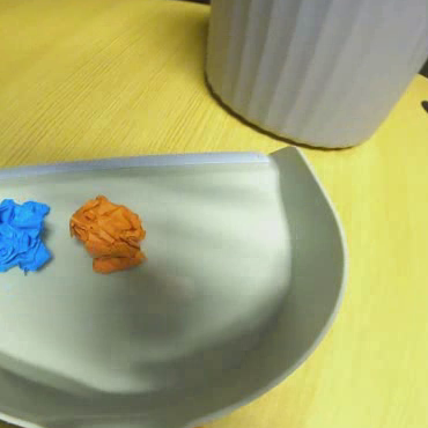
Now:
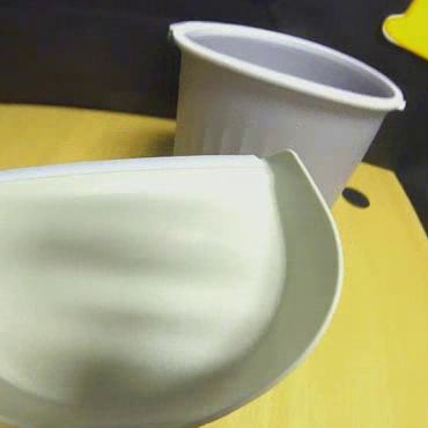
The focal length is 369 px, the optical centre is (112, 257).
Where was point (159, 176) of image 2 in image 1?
moved
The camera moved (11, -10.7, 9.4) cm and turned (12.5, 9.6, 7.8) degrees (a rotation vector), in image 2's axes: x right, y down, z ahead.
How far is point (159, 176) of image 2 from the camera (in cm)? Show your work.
Match in image 1: it moved, so can't triangulate
Estimated depth ≈ 16.9 cm
